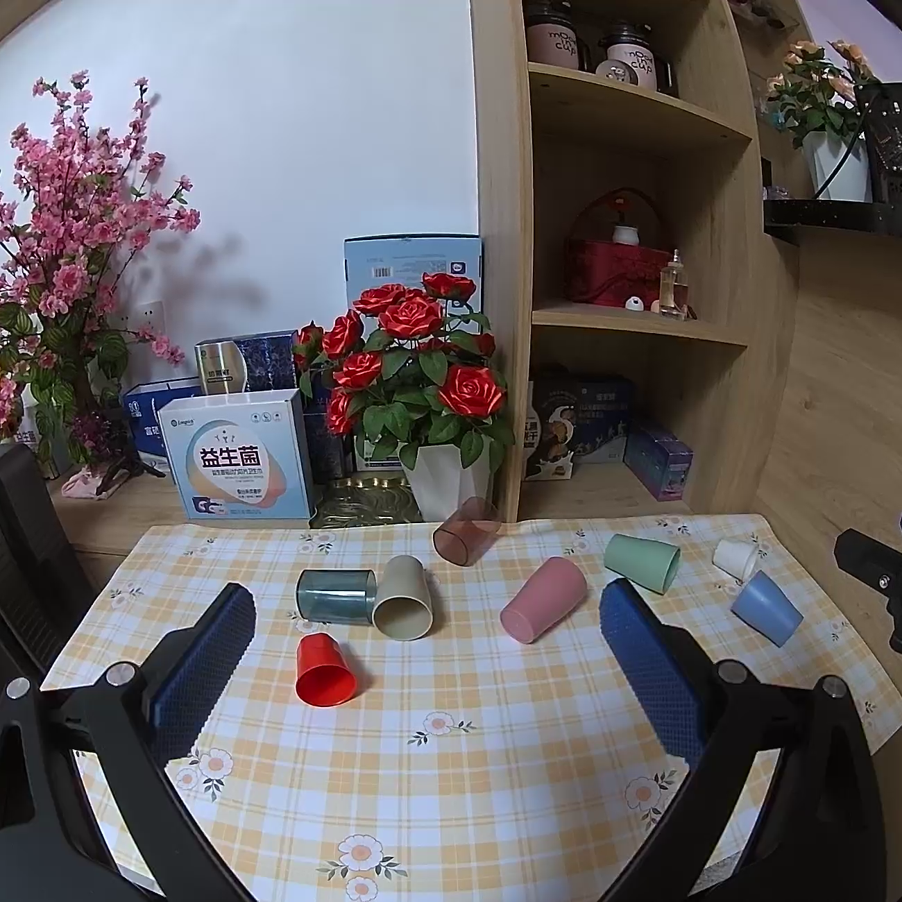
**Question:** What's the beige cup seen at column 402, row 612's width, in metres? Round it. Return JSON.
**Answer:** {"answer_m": 0.06}

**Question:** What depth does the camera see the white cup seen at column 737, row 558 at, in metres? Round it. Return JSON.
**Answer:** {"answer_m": 0.53}

